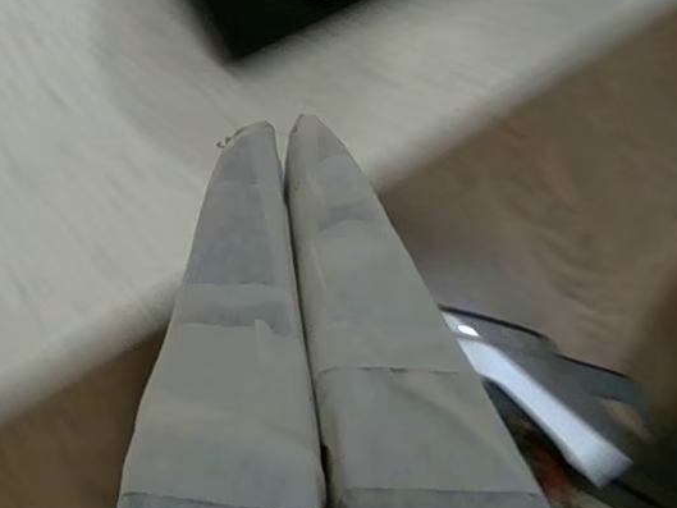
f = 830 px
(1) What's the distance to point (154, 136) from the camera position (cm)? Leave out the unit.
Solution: 25.1
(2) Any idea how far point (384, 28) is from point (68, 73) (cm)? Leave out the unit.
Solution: 10.7
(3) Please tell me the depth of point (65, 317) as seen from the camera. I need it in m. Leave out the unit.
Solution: 0.238
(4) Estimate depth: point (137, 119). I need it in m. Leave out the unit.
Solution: 0.250
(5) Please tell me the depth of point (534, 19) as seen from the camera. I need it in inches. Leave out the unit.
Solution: 12.0
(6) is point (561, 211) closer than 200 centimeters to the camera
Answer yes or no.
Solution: yes
